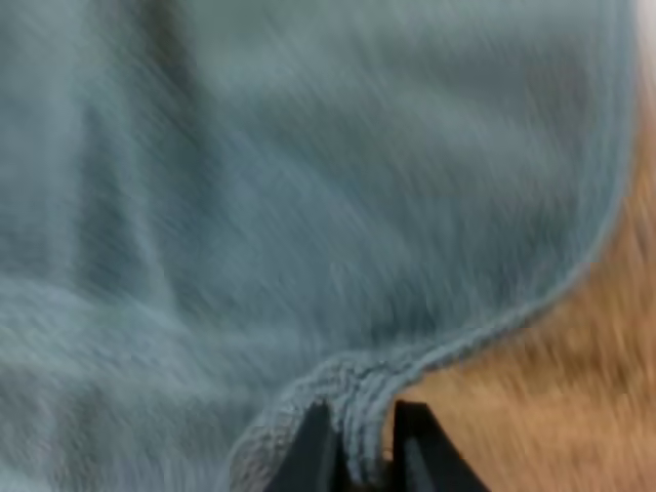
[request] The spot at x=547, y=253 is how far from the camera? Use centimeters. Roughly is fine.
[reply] 14 cm.
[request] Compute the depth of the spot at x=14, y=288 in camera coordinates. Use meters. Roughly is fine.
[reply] 0.18 m.
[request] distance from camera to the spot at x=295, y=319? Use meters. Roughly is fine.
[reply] 0.16 m.
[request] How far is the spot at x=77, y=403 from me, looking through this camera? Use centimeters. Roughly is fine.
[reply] 17 cm.
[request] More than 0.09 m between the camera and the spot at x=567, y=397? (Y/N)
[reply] Y.
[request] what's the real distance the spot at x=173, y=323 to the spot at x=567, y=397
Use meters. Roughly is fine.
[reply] 0.10 m.
